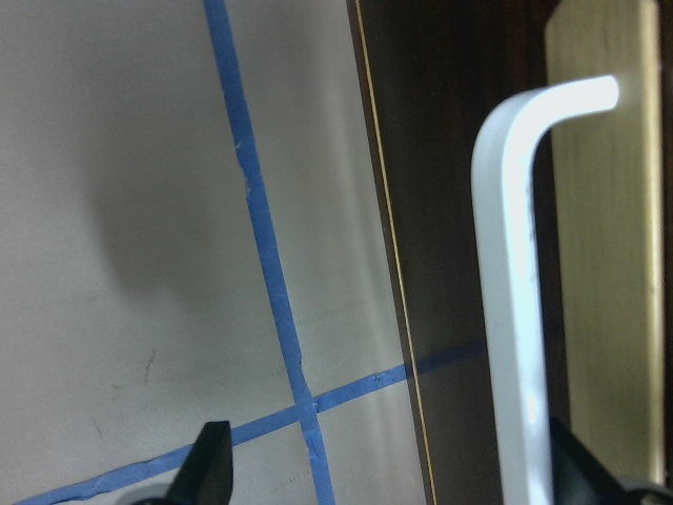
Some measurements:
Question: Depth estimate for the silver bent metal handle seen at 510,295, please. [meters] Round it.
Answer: about 0.12 m

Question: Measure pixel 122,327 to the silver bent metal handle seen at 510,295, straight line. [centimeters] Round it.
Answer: about 19 cm

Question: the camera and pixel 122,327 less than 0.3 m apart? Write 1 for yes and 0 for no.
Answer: 1

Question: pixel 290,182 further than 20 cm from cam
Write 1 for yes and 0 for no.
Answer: 1

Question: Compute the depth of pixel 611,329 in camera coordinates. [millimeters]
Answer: about 127 mm

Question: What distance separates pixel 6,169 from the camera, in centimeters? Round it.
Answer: about 21 cm

